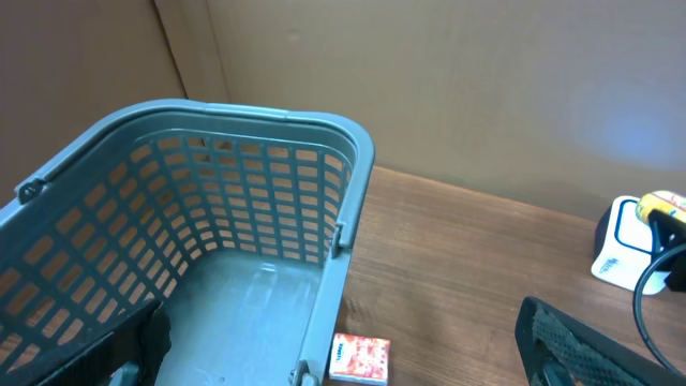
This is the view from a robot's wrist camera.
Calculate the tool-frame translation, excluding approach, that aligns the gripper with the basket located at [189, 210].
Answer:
Left by 21.8 centimetres, down by 16.3 centimetres.
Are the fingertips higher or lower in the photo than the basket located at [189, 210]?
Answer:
Lower.
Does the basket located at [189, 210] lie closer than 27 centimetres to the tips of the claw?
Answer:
No.
